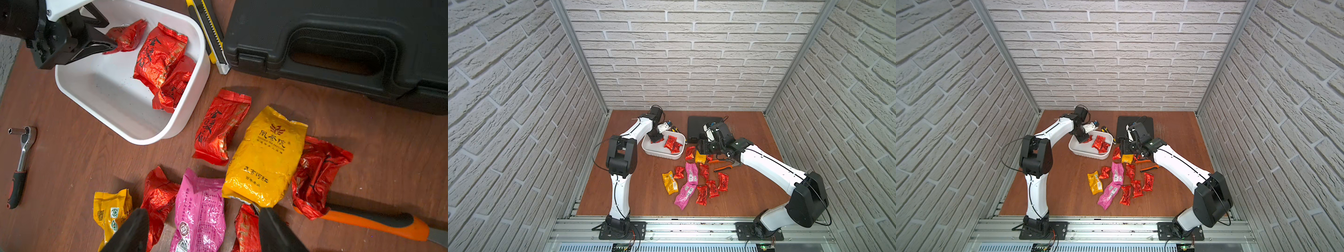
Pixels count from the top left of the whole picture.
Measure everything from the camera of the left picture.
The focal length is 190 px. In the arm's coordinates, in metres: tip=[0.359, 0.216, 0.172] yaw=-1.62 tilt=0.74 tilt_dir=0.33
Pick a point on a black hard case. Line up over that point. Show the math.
Black hard case: at (354, 18)
Spot straight below the gripper: (241, 185)
Offset right in the picture ≈ 0.112 m
Offset up in the picture ≈ 0.146 m
Picture right, in the arm's axes = (cos(yaw), sin(yaw)) = (cos(-1.62), sin(-1.62)) = (-0.049, -0.999)
Picture up, in the arm's axes = (-sin(yaw), cos(yaw)) = (0.999, -0.049)
Move = offset right × picture right + offset up × picture up = 0.112 × (-0.049, -0.999) + 0.146 × (0.999, -0.049) = (0.140, -0.119) m
Goal = tip + move = (0.359, 0.216) + (0.140, -0.119) = (0.499, 0.097) m
Length of the move = √(0.140² + (-0.119)²) = 0.184 m
Lined up to begin with (within 0.02 m)? 0.184 ≥ 0.02, so no
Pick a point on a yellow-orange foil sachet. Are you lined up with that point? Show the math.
Yellow-orange foil sachet: at (265, 156)
Spot straight below the gripper: (241, 185)
Offset right in the picture ≈ 0.027 m
Offset up in the picture ≈ 0.029 m
Picture right, in the arm's axes = (cos(yaw), sin(yaw)) = (cos(-1.62), sin(-1.62)) = (-0.049, -0.999)
Picture up, in the arm's axes = (-sin(yaw), cos(yaw)) = (0.999, -0.049)
Move = offset right × picture right + offset up × picture up = 0.027 × (-0.049, -0.999) + 0.029 × (0.999, -0.049) = (0.028, -0.028) m
Goal = tip + move = (0.359, 0.216) + (0.028, -0.028) = (0.387, 0.188) m
Length of the move = √(0.028² + (-0.028)²) = 0.040 m
Lined up (within 0.02 m)? 0.040 ≥ 0.02, so no
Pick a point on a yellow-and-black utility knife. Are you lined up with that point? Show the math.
Yellow-and-black utility knife: at (206, 20)
Spot straight below the gripper: (241, 185)
Offset right in the picture ≈ -0.050 m
Offset up in the picture ≈ 0.216 m
Picture right, in the arm's axes = (cos(yaw), sin(yaw)) = (cos(-1.62), sin(-1.62)) = (-0.049, -0.999)
Picture up, in the arm's axes = (-sin(yaw), cos(yaw)) = (0.999, -0.049)
Move = offset right × picture right + offset up × picture up = -0.050 × (-0.049, -0.999) + 0.216 × (0.999, -0.049) = (0.218, 0.039) m
Goal = tip + move = (0.359, 0.216) + (0.218, 0.039) = (0.577, 0.255) m
Length of the move = √(0.218² + 0.039²) = 0.221 m
Lined up (within 0.02 m)? 0.221 ≥ 0.02, so no
